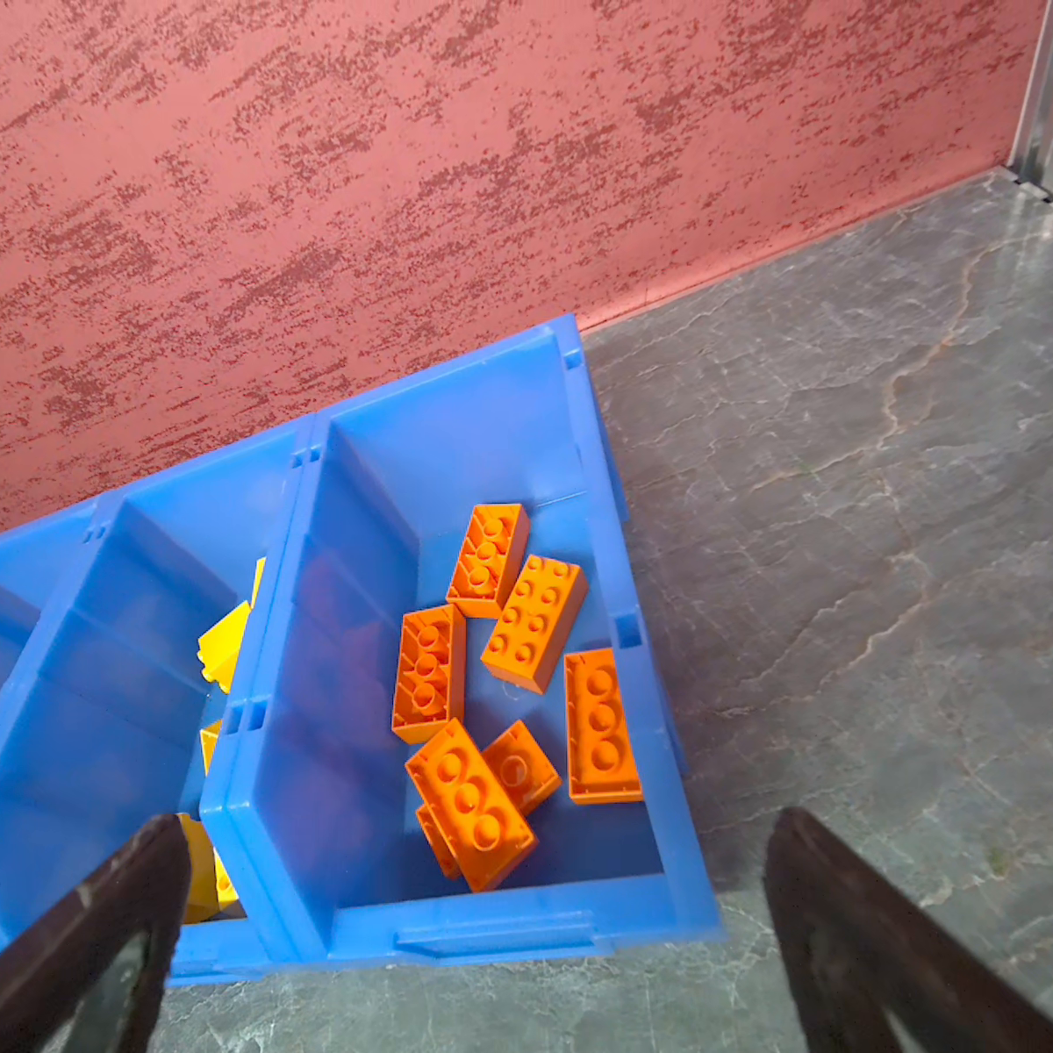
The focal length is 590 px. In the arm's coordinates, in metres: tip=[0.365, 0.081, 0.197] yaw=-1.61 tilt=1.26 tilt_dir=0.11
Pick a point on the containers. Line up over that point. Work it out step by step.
Containers: pixel (495, 939)
Spot straight below the gripper: (677, 996)
Error right in the picture ≈ -0.052 m
Error up in the picture ≈ 0.013 m
Picture right, in the arm's axes = (cos(yaw), sin(yaw)) = (cos(-1.61), sin(-1.61)) = (-0.039, -0.999)
Picture up, in the arm's axes = (-sin(yaw), cos(yaw)) = (0.999, -0.039)
Move = error right · picture right + error up · picture up = -0.052 · (-0.039, -0.999) + 0.013 · (0.999, -0.039) = (0.015, 0.051) m
Target = tip + move = (0.365, 0.081) + (0.015, 0.051) = (0.380, 0.132) m
Distance to move = √(0.015² + 0.051²) = 0.053 m
Lined up to begin with (within 0.02 m)? 0.053 ≥ 0.02, so no
